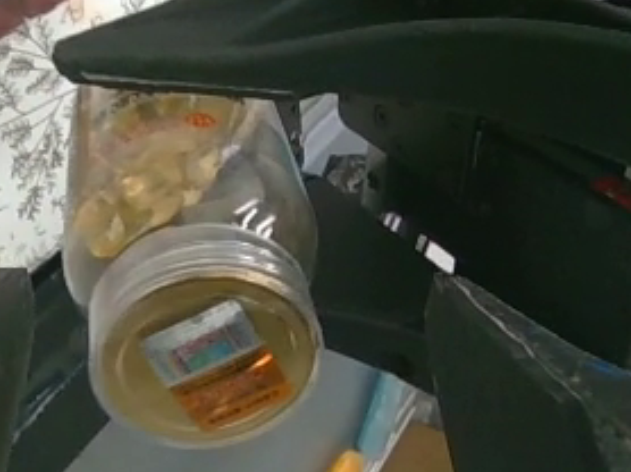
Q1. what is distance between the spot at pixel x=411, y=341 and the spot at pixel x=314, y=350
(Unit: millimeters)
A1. About 58 mm, straight-line.

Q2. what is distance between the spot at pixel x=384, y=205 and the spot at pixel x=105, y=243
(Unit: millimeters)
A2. About 106 mm, straight-line.

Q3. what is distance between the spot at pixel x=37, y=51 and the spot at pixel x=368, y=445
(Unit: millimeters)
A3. About 659 mm, straight-line.

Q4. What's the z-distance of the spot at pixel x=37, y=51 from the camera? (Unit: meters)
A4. That's 0.404 m.

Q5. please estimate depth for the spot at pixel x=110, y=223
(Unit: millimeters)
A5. Looks like 157 mm.

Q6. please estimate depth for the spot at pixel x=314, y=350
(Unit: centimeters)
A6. Somewhere near 15.3 cm.

